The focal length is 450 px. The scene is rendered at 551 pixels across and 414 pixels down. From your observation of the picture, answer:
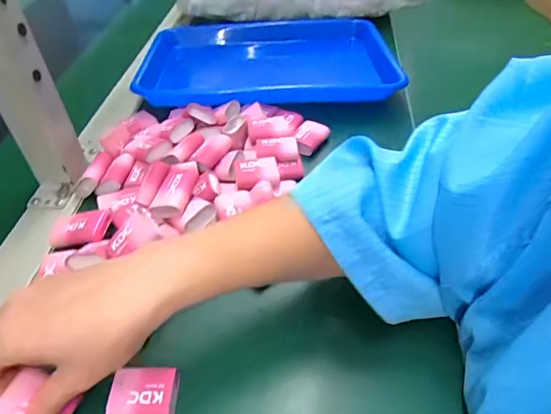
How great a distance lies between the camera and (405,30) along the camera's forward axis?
0.916 metres

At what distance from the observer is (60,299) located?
250 millimetres

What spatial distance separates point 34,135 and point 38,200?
69 millimetres

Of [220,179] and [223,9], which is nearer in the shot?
[220,179]

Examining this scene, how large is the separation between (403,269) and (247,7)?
56.7cm

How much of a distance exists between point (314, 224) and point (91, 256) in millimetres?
189

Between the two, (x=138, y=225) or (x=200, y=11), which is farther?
(x=200, y=11)

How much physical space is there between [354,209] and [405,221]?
34mm

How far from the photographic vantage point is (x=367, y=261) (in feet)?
0.950

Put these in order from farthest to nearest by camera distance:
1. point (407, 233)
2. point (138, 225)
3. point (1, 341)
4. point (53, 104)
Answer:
point (53, 104)
point (138, 225)
point (407, 233)
point (1, 341)

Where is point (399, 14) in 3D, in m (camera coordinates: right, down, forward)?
(0.227, -0.353, 0.825)

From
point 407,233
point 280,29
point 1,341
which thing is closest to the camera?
point 1,341

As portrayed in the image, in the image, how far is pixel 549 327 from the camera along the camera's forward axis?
224 millimetres

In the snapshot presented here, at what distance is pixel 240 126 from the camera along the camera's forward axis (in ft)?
1.576

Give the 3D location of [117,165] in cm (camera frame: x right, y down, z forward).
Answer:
(-15.9, -4.2, 45.3)

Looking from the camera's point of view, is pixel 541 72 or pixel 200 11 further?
pixel 200 11

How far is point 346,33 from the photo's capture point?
2.237 ft

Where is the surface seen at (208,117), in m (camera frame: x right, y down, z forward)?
(-0.074, -0.100, 0.500)

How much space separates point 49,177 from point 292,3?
1.566ft

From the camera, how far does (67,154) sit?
17.83 inches

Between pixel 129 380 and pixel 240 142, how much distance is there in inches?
10.48

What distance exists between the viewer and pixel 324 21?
703mm

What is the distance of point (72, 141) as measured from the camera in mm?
458
